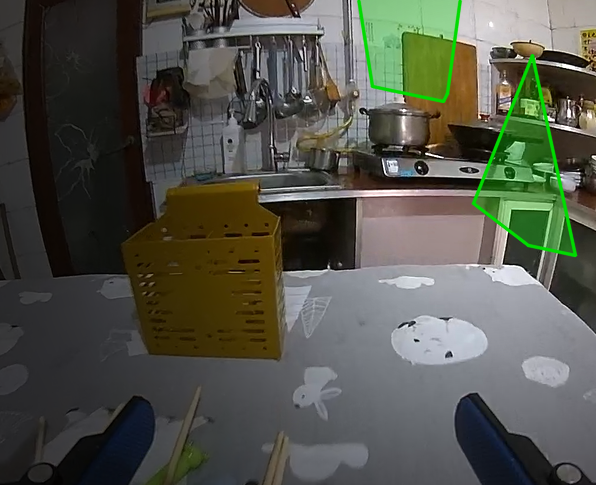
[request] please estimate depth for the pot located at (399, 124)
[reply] 1.27m.
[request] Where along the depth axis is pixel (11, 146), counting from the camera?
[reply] 1.37m.
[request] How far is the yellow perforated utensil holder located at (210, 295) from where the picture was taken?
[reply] 0.34m.
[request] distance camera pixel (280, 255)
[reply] 0.38m.
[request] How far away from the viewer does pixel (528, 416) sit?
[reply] 0.25m.
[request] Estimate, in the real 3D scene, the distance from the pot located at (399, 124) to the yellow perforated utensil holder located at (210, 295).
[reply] 1.15m.
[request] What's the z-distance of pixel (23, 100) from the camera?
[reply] 1.31m.
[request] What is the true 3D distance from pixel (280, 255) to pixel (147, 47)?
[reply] 1.49m.
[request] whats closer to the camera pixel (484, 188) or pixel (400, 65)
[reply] Pixel (484, 188).
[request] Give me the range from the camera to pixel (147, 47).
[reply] 1.37m.
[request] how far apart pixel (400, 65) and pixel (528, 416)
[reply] 1.68m.
